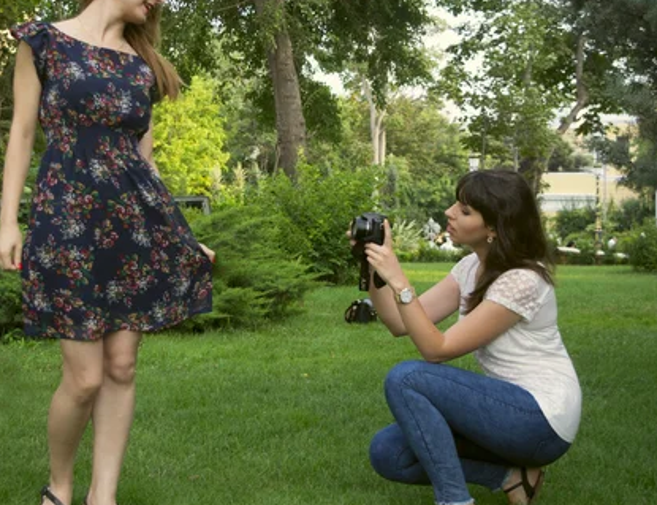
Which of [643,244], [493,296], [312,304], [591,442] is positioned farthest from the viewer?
[643,244]

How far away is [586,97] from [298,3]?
15532 mm

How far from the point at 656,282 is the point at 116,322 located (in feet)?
51.7

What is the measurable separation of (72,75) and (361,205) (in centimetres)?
1368

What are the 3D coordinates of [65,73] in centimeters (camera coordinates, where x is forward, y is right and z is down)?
(338, -82, -56)

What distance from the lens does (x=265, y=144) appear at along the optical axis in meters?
62.7

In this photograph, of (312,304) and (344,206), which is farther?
(344,206)

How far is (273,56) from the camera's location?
20.8 metres

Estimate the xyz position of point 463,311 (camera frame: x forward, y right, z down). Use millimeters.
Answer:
(3882, 479, 208)

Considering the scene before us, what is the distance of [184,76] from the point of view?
81.8 feet

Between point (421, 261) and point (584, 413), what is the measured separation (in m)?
21.6

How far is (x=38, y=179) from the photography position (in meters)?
3.41

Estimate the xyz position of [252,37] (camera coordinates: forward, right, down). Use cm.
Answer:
(2117, -148, -420)

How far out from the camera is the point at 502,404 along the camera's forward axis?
3615mm

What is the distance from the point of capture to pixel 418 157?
59885mm

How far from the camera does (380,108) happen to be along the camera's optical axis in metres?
25.0

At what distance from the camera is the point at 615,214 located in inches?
1439

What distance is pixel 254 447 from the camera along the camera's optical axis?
500 cm

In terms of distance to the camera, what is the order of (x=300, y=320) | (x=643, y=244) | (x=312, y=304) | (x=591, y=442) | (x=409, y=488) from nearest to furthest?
1. (x=409, y=488)
2. (x=591, y=442)
3. (x=300, y=320)
4. (x=312, y=304)
5. (x=643, y=244)

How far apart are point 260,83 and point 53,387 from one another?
746 inches

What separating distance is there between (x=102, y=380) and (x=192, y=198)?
11.1 metres

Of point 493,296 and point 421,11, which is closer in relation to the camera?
point 493,296

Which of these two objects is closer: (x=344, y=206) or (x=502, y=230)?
(x=502, y=230)
